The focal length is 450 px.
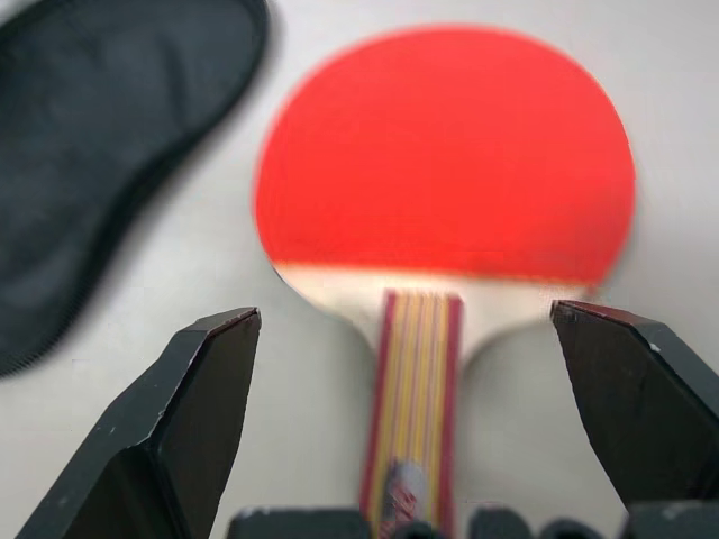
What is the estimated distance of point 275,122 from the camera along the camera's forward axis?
0.615 feet

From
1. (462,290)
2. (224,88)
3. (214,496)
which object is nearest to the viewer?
(214,496)

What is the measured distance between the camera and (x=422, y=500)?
11.6 cm

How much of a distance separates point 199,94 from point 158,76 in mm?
30

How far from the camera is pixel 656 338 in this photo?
7.3 centimetres

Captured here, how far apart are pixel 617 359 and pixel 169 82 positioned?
0.732ft

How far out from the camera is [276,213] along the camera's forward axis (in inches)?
6.63

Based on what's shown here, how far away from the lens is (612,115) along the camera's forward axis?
0.559 ft

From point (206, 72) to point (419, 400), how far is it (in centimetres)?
18.5

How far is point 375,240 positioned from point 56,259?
132 millimetres

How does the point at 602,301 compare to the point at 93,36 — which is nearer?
the point at 602,301

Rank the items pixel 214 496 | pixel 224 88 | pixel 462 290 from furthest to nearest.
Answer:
pixel 224 88 → pixel 462 290 → pixel 214 496

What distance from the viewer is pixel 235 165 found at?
197mm

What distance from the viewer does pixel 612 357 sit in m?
0.080

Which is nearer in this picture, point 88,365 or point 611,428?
point 611,428

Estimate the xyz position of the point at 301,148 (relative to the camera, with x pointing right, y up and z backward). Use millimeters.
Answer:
(-22, 50, -181)

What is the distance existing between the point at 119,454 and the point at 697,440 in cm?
7.8

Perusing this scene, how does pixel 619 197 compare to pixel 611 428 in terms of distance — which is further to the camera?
pixel 619 197

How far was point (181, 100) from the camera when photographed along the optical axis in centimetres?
20.8

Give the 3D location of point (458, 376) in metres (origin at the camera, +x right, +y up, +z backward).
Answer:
(0.032, -0.032, -0.133)

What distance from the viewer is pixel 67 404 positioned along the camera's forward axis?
16.0 cm

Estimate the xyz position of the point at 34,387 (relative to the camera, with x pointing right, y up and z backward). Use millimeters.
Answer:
(-121, -45, -165)
